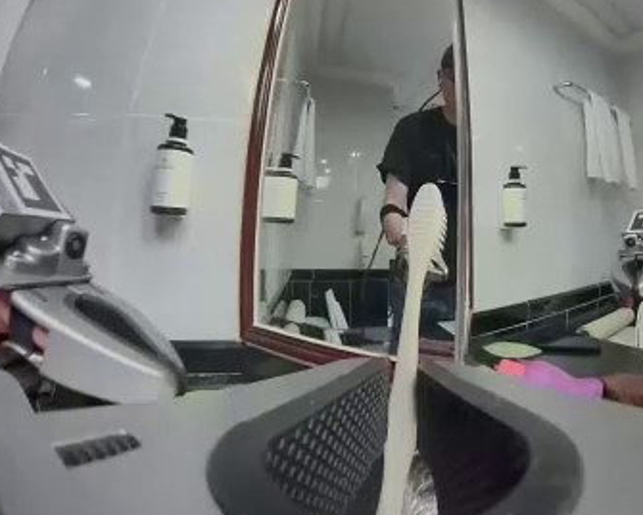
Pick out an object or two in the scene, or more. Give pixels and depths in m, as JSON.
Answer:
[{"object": "white toothbrush", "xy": [409, 367], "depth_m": 0.106}]

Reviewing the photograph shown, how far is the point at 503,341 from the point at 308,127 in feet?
3.47

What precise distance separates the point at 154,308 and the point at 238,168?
0.30m

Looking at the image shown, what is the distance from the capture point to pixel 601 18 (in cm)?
64.6

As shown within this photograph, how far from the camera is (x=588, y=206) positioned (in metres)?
0.75

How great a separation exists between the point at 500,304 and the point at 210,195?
74.0 centimetres

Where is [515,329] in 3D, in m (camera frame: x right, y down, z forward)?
(0.545, 0.231, 0.712)

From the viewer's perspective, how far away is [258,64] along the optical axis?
51.8cm

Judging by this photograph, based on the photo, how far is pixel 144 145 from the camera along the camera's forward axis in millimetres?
501

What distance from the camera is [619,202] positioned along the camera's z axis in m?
0.81

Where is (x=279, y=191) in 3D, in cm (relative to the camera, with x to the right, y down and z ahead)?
(-9.8, -14.6, 65.1)

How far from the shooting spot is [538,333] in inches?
28.44

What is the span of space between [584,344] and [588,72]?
1.16m

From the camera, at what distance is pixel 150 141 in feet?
1.65

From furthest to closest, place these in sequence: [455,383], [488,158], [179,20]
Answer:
[488,158] → [179,20] → [455,383]

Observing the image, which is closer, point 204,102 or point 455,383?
point 455,383

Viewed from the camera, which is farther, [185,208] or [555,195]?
[555,195]

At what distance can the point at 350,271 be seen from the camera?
5.600ft
